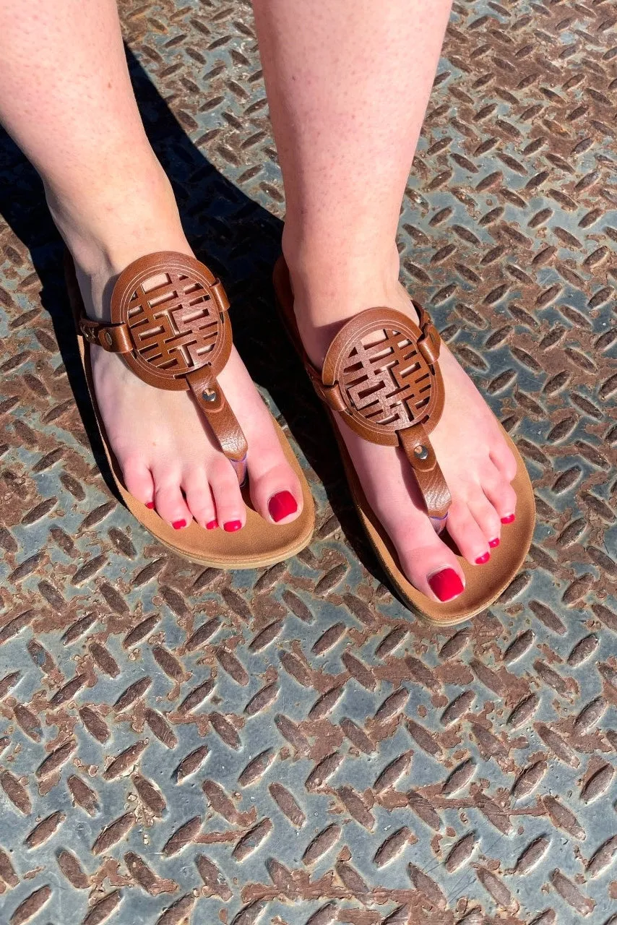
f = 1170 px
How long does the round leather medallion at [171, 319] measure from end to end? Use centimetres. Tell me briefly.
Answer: The real-world length of the round leather medallion at [171, 319] comes to approximately 7.0 cm.
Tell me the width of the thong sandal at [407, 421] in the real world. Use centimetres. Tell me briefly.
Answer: From the image, the width of the thong sandal at [407, 421] is estimated at 8.2 cm.
